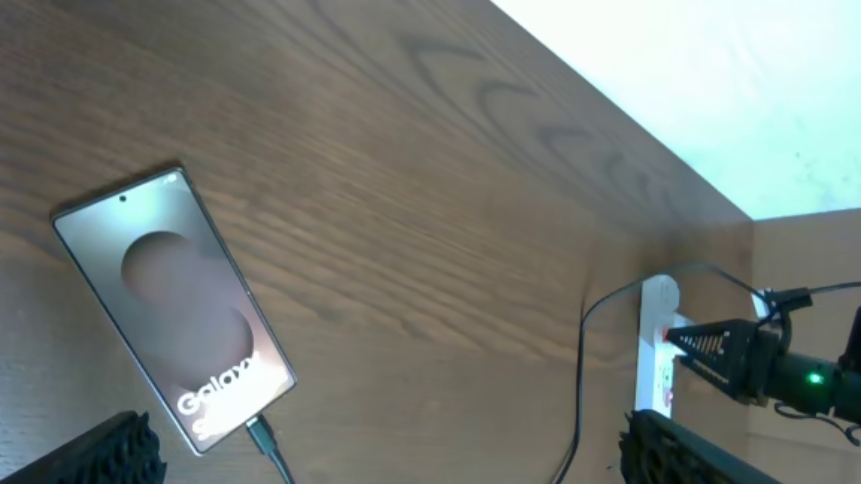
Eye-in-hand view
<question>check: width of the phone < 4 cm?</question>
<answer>no</answer>
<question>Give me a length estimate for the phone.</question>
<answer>16 cm</answer>
